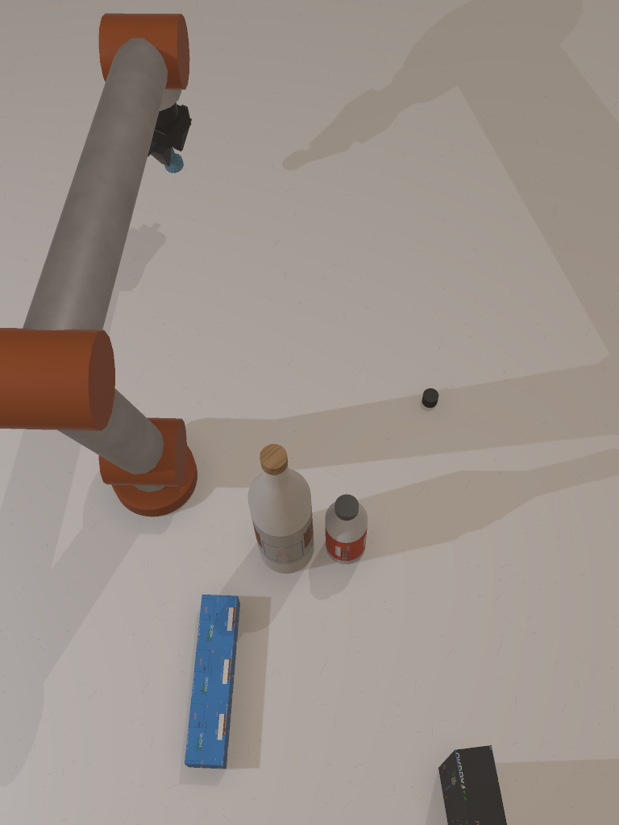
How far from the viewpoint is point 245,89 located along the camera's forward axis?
1654 millimetres

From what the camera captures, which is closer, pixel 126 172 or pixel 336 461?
pixel 126 172

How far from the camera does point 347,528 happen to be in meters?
1.132

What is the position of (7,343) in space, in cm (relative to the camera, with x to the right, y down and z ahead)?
(-26.3, -6.0, 78.7)

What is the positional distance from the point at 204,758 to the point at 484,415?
617mm

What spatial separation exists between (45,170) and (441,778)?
1.170 metres

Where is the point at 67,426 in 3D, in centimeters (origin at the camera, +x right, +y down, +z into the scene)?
(-21.6, 1.3, 80.5)

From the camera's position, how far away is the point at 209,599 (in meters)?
1.179

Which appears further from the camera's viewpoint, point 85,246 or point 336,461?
point 336,461

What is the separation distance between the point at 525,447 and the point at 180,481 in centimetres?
49.6

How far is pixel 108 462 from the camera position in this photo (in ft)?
3.866

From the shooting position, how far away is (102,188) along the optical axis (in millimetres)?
945

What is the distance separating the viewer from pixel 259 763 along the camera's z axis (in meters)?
1.121

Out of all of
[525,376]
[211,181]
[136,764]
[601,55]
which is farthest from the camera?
[601,55]

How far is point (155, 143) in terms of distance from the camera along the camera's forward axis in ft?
4.244

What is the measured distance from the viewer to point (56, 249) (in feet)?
2.920

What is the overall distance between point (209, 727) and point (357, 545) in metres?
0.290

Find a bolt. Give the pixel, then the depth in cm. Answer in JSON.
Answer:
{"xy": [175, 163], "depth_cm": 136.2}
